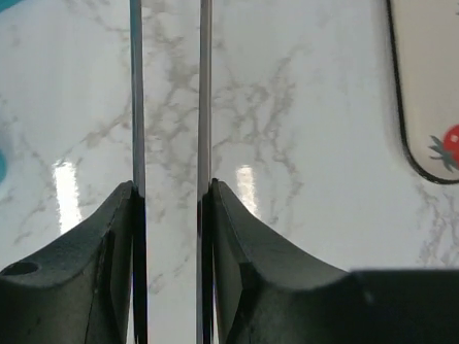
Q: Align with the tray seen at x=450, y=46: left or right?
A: The answer is right.
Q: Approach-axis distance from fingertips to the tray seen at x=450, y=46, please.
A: 0.224 meters from the fingertips.
